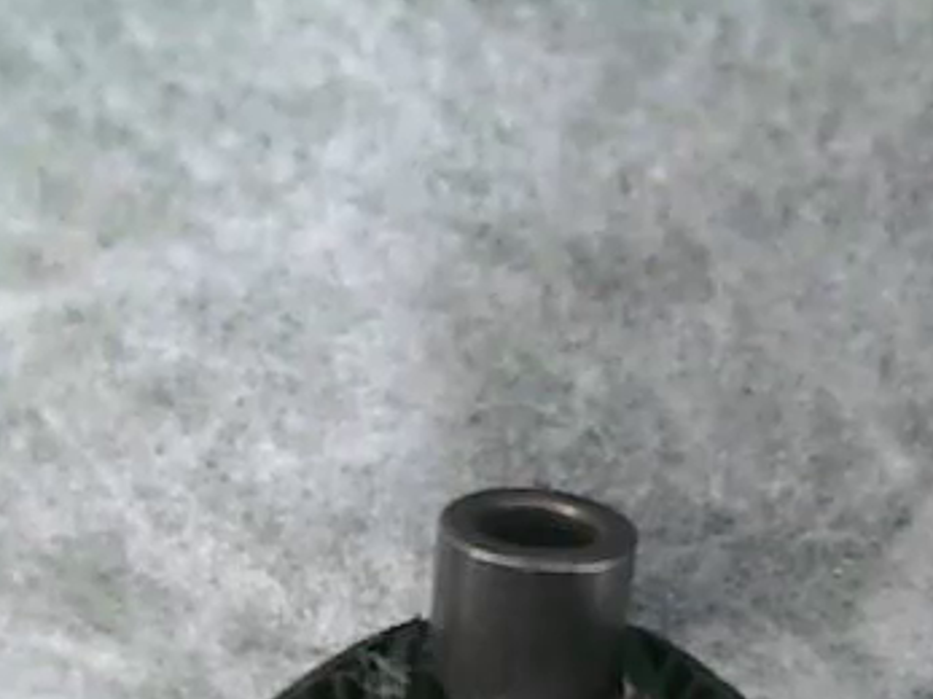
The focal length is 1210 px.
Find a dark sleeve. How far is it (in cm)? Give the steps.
Location: (525, 643)
Opposite edges: (445, 685), (625, 696)
Size in the image = sqrt((625 - 445)^2 + (696 - 685)^2) = 180 px
True size ≈ 1.7 cm
Distance = focal length * true size / size in the image = 1210 * 1.7 / 180 = 11.4 cm
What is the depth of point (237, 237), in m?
0.115
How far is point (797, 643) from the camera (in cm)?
13.2
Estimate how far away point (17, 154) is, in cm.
11.2
